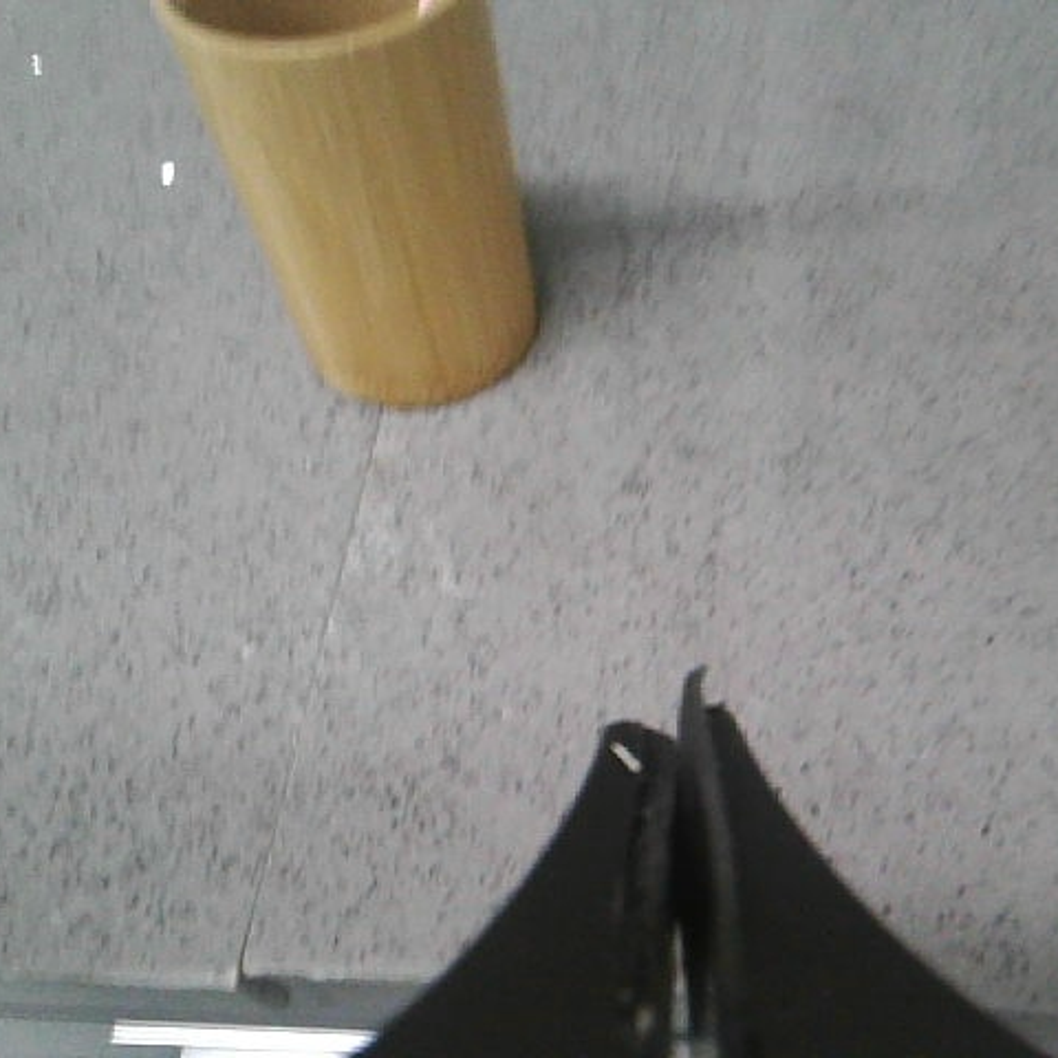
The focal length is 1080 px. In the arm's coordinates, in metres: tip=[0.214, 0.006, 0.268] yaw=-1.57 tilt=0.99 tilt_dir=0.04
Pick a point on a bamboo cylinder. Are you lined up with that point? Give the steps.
Bamboo cylinder: pixel (353, 111)
Where the gripper would land if lowered vertically: below the picture
Gap right in the picture ≈ -0.077 m
Gap up in the picture ≈ 0.190 m
Picture right, in the arm's axes = (cos(yaw), sin(yaw)) = (cos(-1.57), sin(-1.57)) = (0.001, -1.000)
Picture up, in the arm's axes = (-sin(yaw), cos(yaw)) = (1.000, 0.001)
Move = gap right * picture right + gap up * picture up = -0.077 * (0.001, -1.000) + 0.190 * (1.000, 0.001) = (0.190, 0.077) m
Target = tip + move = (0.214, 0.006) + (0.190, 0.077) = (0.404, 0.083) m
Length of the move = sqrt(0.190^2 + 0.077^2) = 0.205 m
Lined up (within 0.02 m)? 0.205 >= 0.02, so no
